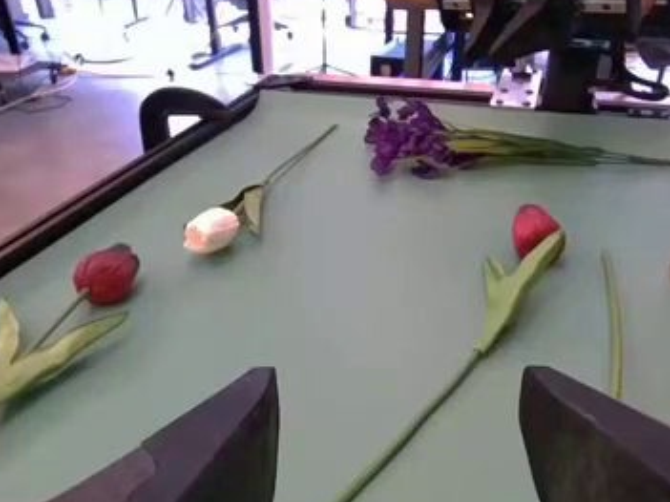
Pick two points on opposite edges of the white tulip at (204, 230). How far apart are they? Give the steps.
True size ~ 3.6 cm
Endpoints: (186, 230), (237, 230)
Size in pixels = 237 - 186 = 51 px
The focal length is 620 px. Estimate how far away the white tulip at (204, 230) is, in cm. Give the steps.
Distance from the camera = focal length * true size / size in pixels = 620 * 3.6 / 51 = 43.8 cm
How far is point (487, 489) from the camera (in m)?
0.271
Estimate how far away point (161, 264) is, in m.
0.439
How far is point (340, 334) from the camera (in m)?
0.369
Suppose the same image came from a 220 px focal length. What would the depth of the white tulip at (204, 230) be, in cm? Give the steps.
Distance from the camera = focal length * true size / size in pixels = 220 * 3.6 / 51 = 15.5 cm
